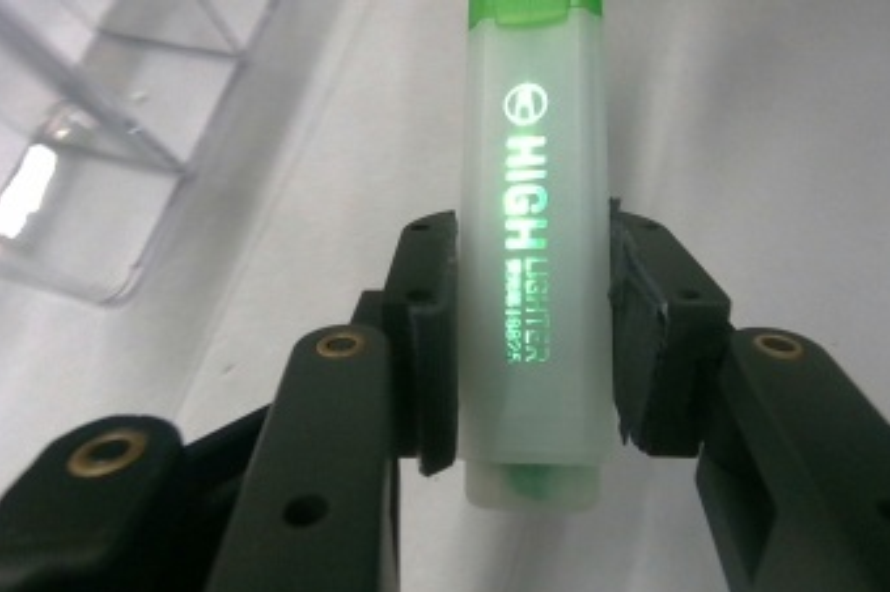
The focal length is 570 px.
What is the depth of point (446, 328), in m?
0.069
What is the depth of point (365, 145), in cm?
15.8
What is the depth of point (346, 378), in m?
0.062
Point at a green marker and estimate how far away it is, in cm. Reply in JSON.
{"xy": [537, 438], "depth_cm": 7.4}
